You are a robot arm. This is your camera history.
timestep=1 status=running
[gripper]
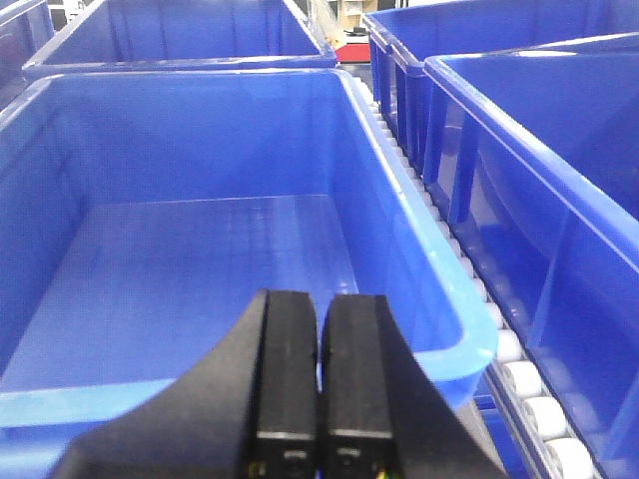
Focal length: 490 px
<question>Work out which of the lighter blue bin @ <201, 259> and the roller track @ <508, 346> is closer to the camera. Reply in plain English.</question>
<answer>That's the roller track.</answer>
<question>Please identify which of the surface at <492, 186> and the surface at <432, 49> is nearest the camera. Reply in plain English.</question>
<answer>The surface at <492, 186>, I think.</answer>
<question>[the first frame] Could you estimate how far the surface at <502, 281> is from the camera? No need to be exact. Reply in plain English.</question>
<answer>I'd estimate 0.46 metres.</answer>
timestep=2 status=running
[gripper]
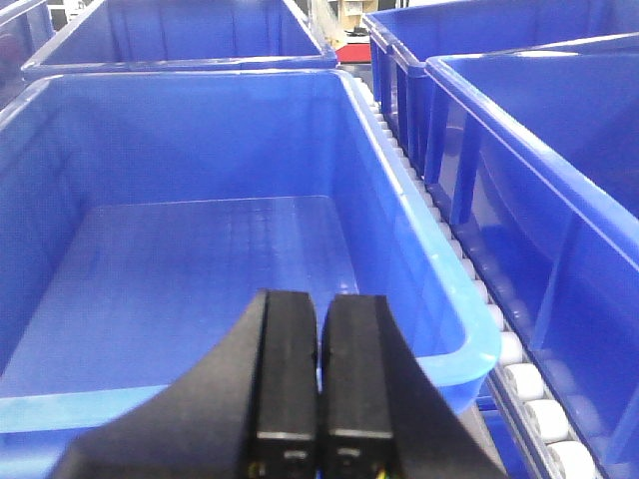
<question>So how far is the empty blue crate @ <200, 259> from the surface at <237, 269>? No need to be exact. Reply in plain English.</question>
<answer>I get 0.04 metres.</answer>
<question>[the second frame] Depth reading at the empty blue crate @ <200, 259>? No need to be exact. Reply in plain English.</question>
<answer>Looks like 0.50 metres.</answer>
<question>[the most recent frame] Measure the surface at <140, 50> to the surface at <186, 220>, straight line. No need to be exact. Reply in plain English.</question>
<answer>Straight line: 0.58 metres.</answer>
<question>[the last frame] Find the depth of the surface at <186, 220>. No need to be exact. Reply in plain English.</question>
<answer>Somewhere near 0.56 metres.</answer>
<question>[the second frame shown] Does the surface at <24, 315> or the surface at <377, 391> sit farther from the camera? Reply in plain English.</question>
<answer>I think the surface at <24, 315>.</answer>
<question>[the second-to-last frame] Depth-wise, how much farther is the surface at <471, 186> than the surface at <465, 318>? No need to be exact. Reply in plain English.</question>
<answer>Depth difference is 0.28 metres.</answer>
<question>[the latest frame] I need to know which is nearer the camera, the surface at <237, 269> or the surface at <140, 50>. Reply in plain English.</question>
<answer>Going with the surface at <237, 269>.</answer>
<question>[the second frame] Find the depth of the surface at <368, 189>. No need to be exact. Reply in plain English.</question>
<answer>Estimated at 0.40 metres.</answer>
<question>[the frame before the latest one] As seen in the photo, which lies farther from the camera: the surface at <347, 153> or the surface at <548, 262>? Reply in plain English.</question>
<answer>I think the surface at <347, 153>.</answer>
